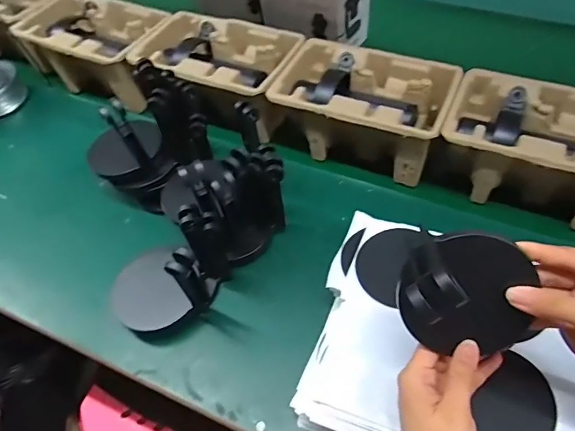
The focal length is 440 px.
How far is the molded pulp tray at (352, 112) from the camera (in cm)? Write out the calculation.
Opposite edges: (271, 82), (440, 131)
Real size ≈ 24.5 cm
Size in the image = √((440 − 271)² + (131 − 82)²) = 176 px
Distance from the camera = focal length × real size ÷ size in the image = 440 × 24.5 ÷ 176 = 61.2 cm
